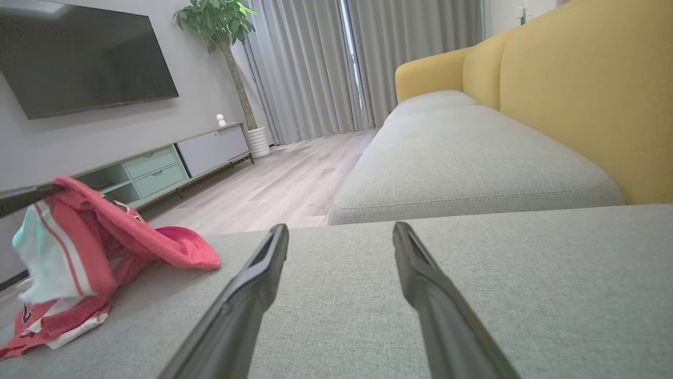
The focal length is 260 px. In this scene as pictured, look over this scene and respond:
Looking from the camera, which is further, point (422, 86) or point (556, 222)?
point (422, 86)

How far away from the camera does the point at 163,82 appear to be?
92.06 inches

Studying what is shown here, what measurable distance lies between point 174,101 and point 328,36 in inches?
77.82

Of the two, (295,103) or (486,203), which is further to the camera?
(295,103)

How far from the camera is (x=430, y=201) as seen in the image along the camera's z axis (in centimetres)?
51.1

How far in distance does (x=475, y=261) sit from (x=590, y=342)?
104 millimetres

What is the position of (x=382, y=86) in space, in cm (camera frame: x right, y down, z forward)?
(57.6, -157.1, 326.8)

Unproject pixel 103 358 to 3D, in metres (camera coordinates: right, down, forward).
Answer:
(-0.235, 0.148, 0.249)

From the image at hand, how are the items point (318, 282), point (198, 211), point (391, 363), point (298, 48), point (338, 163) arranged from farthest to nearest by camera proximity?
point (298, 48) > point (338, 163) > point (198, 211) > point (318, 282) > point (391, 363)

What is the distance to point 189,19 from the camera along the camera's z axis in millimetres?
2604

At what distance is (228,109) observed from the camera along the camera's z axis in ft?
10.511

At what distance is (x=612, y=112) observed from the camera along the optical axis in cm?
47.3

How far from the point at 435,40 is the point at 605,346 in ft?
11.587

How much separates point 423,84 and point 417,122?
1617mm

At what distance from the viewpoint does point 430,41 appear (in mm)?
2915

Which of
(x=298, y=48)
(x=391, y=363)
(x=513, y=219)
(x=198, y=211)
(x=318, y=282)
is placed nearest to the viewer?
(x=391, y=363)

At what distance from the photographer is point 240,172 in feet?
9.157

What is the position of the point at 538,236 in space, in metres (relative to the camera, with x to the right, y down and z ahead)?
(0.218, 0.027, 0.276)

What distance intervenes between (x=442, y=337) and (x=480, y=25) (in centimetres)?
367.4

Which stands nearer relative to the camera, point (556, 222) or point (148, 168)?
point (556, 222)

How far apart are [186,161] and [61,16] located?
4.042ft

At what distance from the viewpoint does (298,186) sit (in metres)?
1.903

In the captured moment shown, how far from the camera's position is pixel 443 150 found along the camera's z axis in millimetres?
653
